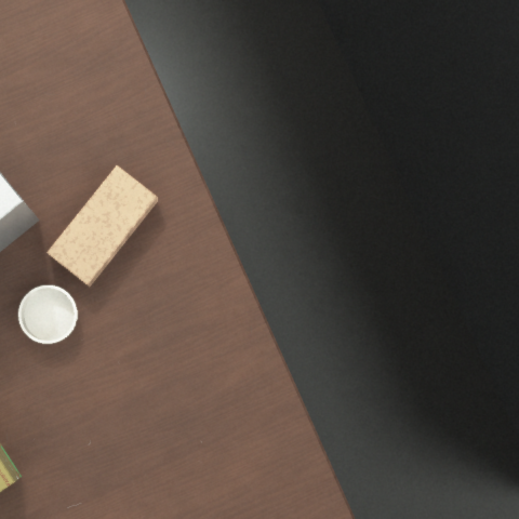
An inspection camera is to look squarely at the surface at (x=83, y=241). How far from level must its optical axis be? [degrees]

90 degrees

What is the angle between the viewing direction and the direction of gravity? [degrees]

7 degrees

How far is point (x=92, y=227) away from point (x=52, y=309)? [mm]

67 mm

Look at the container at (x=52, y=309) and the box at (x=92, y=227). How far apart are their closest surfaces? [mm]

13 mm

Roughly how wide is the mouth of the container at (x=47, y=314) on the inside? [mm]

37 mm

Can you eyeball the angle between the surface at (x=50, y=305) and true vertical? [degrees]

90 degrees

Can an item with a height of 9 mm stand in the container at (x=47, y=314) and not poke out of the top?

Yes

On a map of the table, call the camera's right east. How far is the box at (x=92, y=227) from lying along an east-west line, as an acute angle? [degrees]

52 degrees

